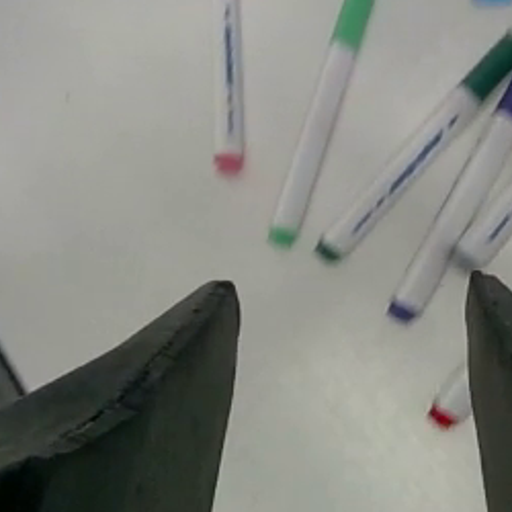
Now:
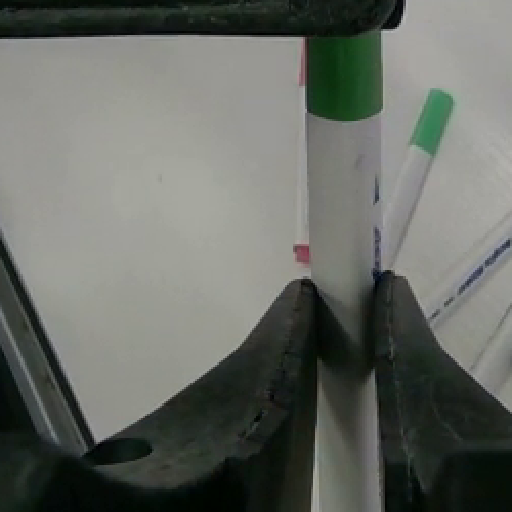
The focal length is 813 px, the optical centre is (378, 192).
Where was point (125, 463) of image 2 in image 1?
on the gripper
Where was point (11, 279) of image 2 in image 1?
out of view
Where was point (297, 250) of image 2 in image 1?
[218, 161]
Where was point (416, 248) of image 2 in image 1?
[345, 149]
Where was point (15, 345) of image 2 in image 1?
out of view
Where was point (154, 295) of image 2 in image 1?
[69, 219]
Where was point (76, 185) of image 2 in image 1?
out of view
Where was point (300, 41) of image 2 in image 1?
out of view
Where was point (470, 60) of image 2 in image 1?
out of view
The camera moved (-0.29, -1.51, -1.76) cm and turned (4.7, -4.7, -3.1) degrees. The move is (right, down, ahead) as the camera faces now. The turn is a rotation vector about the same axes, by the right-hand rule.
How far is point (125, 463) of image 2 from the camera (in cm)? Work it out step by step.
In image 1: it moves with the camera, so can't triangulate
Depth ≈ 7.0 cm
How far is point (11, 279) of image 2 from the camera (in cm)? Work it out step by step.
In image 1: out of view, so can't triangulate
Depth ≈ 48.0 cm
